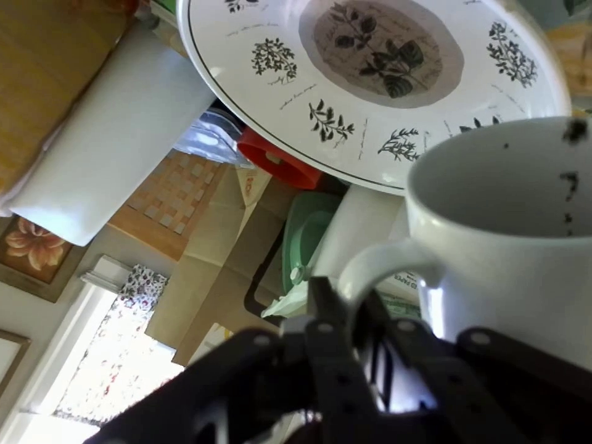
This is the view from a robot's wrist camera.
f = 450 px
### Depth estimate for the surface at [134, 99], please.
52.1 cm.

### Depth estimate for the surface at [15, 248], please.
147.0 cm.

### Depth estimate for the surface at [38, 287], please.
154.0 cm.

